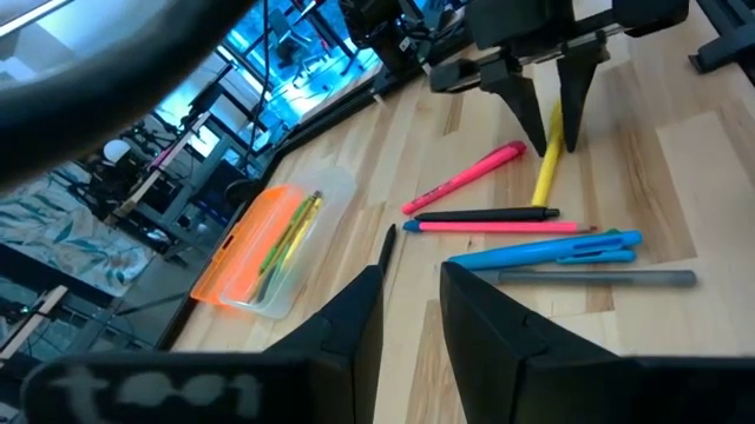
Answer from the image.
Do I correct left or right to get aligned with the grey pen near (x=649, y=278)?
Answer: right
distance camera the blue pen near (x=588, y=249)
Answer: 9.3 inches
Relative to the gripper, is the blue pen near (x=588, y=249) on the left?
Answer: no
For the next grasp on the black pen near (x=512, y=213), shift left or shift right?
Answer: right
How far is it, along the gripper's heading, from the fingertips to the grey pen near (x=649, y=278)?
Answer: 3.4 inches
How far in front of the end effector tip, along its axis, is the black pen near (x=512, y=213)?
Answer: 7.3 inches
quick check: the pink pencil near (x=507, y=152) left or right of the tool tip
Answer: right
